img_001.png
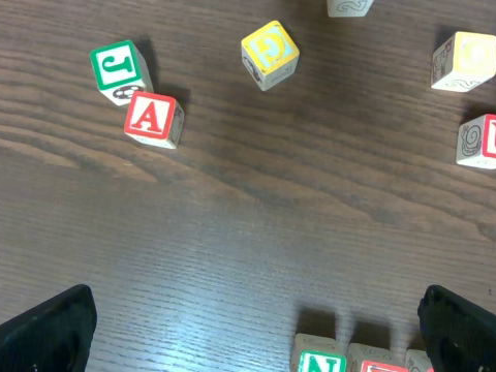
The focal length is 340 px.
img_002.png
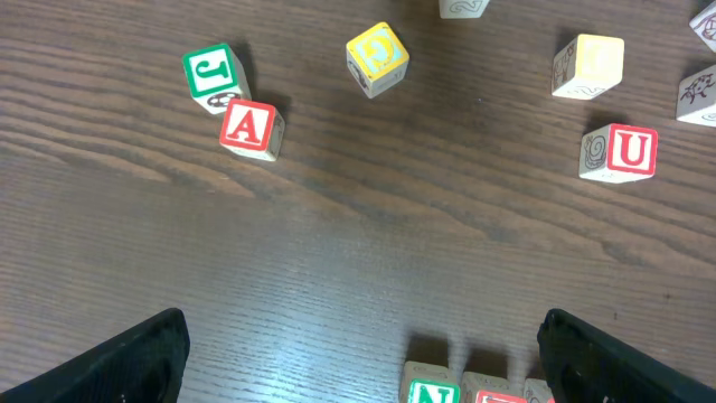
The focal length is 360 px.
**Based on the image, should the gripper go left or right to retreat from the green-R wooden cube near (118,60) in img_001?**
right

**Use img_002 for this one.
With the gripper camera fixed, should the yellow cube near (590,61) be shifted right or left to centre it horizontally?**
left

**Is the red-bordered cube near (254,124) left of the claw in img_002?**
yep

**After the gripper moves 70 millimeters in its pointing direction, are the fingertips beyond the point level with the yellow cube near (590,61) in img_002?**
nope

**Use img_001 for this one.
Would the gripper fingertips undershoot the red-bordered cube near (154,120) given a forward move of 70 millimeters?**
yep

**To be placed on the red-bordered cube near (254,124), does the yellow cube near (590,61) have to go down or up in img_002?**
down

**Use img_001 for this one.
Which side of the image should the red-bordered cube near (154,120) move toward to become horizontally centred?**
right

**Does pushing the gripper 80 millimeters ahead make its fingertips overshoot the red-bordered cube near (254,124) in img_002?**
nope

